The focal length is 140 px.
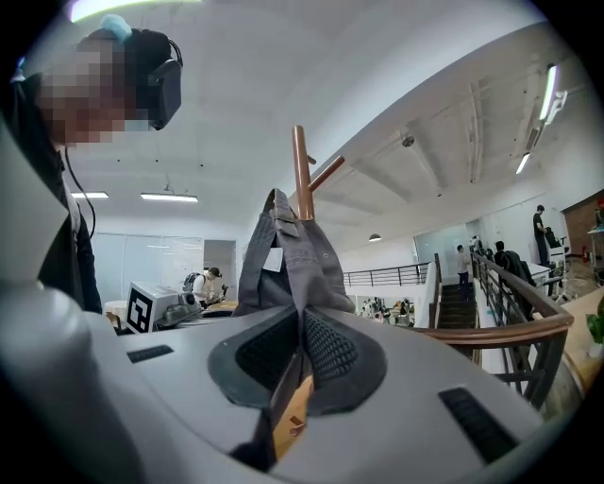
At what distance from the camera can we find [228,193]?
11.987 feet

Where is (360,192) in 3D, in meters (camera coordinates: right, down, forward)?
(1.836, -1.498, 4.277)

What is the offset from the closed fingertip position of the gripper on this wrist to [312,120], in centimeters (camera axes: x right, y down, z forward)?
(11.6, -132.4, 116.6)

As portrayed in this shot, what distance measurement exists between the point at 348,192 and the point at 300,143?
14.322 feet

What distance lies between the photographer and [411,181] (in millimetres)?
3556

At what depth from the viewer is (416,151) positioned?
7.996 ft

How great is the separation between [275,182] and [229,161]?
153.0 cm

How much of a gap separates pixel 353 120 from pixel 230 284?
476.1 cm

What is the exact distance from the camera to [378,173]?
3375 mm

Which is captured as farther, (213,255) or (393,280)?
(393,280)

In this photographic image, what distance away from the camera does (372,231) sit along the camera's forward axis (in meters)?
5.958

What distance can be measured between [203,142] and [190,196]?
3.463 ft

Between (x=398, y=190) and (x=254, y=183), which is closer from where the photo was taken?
(x=254, y=183)

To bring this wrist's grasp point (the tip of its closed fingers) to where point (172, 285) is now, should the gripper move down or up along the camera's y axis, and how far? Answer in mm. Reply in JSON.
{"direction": "down", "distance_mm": 1085}

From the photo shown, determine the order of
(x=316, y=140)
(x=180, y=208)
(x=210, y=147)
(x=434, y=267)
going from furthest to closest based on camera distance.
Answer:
1. (x=434, y=267)
2. (x=180, y=208)
3. (x=210, y=147)
4. (x=316, y=140)

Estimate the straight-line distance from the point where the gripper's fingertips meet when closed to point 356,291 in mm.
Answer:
7008

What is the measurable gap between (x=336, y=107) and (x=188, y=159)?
9.968ft

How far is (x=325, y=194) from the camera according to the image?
13.834ft

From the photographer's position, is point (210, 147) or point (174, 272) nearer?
point (210, 147)

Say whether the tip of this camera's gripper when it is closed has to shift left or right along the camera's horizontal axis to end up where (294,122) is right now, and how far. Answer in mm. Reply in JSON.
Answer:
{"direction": "left", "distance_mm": 101}

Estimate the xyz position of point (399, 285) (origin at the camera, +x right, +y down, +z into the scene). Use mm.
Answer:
(3886, 1839, 4945)

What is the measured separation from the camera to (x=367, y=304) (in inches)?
229.93

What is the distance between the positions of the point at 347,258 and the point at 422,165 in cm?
506.9

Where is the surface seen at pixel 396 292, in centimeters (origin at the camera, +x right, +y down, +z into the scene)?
(378.2, 214.7, 494.2)

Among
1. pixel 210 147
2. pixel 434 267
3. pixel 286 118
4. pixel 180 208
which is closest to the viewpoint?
pixel 286 118

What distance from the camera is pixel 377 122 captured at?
0.655 m

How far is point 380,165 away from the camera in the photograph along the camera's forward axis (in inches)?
121.18
